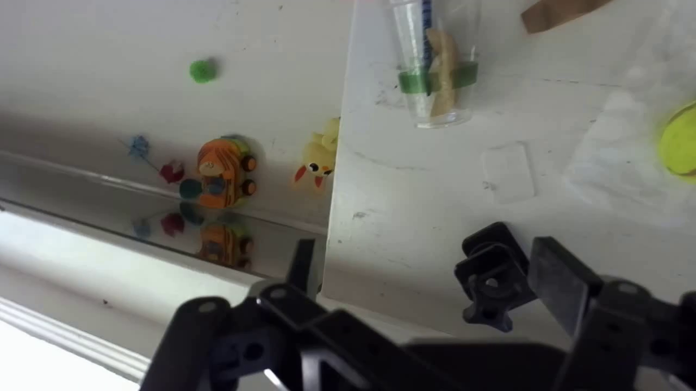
depth from camera for the spot at (399, 204)
=> Roughly 40 cm
The blue marker at pixel (427, 33) is how far from the camera?
=> Roughly 34 cm
I'd like the distance from the camera to the spot at (556, 267).
=> Roughly 14 cm
Tell me the distance between the camera and the spot at (95, 363).
=> Roughly 43 cm
Work out how far the spot at (659, 213) is from the camera's viewpoint.
=> Roughly 32 cm
closer to camera: the spot at (23, 96) or the spot at (622, 67)?
=> The spot at (622, 67)
